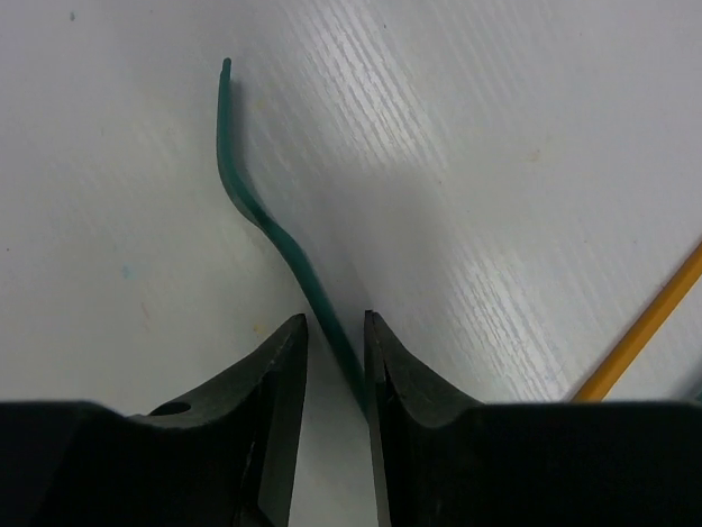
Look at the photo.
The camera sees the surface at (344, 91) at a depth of 13.7 cm.
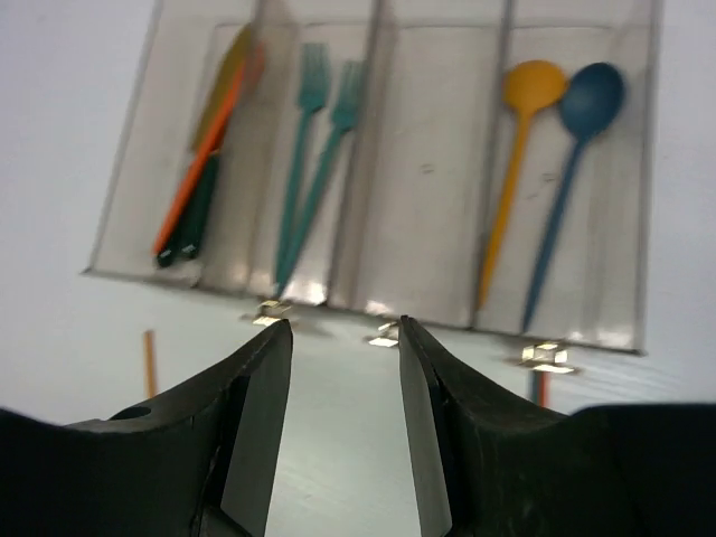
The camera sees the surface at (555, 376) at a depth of 26.7 cm.
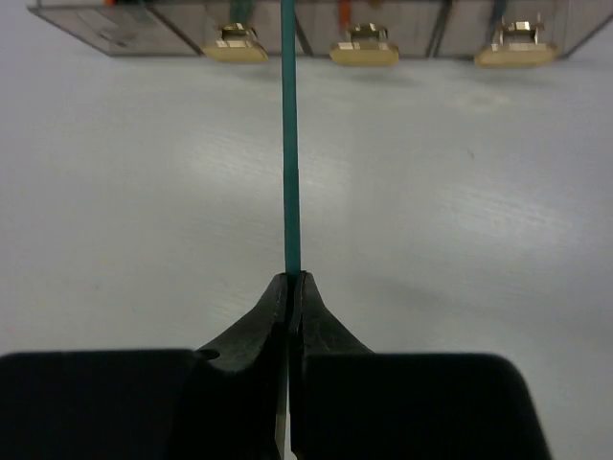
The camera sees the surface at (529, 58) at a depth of 20.7 cm.
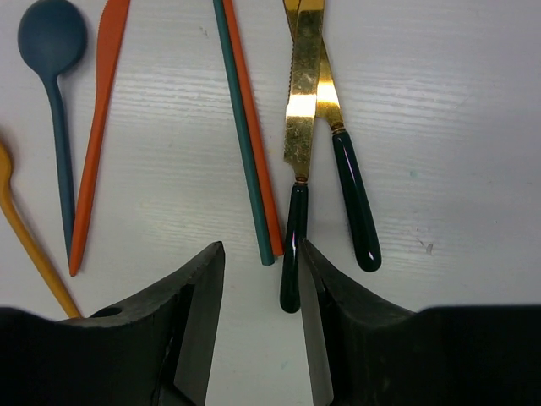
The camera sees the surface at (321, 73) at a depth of 18.0 cm.
